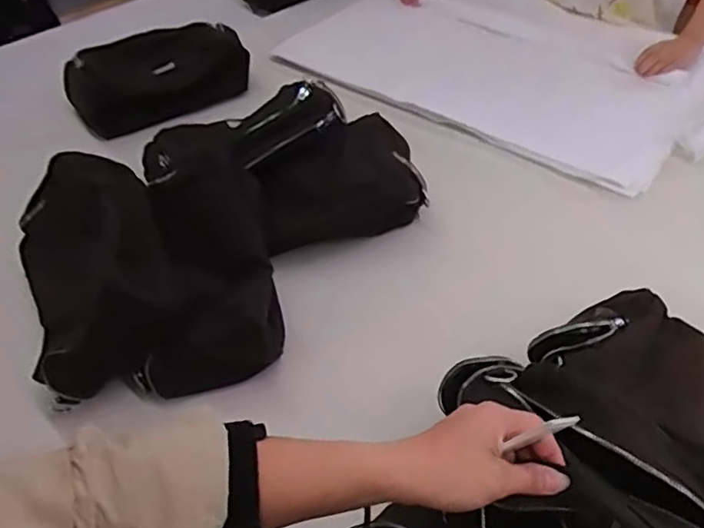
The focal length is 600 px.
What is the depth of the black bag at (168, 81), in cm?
100.6
